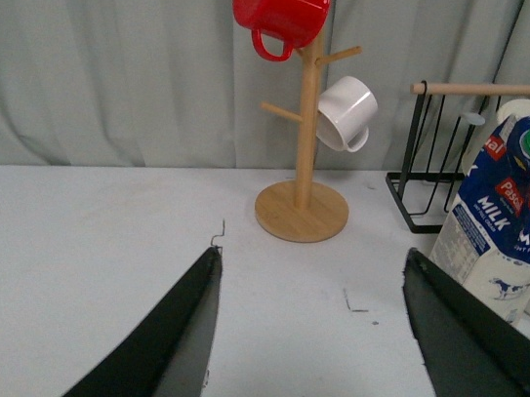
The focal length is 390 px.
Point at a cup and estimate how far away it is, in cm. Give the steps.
Location: (348, 104)
Edges: (333, 148), (356, 79)
Size in pixels = sqrt((356 - 333)**2 + (148 - 79)**2) = 73 px
Physical size ~ 8.9 cm
Depth = focal length * physical size / size in pixels = 390 * 8.9 / 73 = 47.5 cm
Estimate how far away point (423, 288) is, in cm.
8.7
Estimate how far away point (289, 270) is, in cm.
44.2
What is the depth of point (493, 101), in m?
0.518
